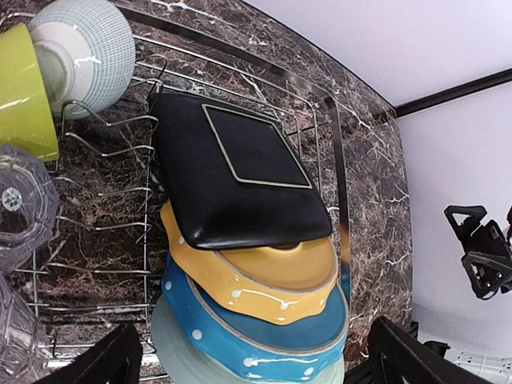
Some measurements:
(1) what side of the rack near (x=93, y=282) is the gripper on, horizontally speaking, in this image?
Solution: right
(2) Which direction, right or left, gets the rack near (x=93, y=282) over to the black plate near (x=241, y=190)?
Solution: right
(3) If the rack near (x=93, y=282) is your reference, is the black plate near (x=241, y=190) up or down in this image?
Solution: up
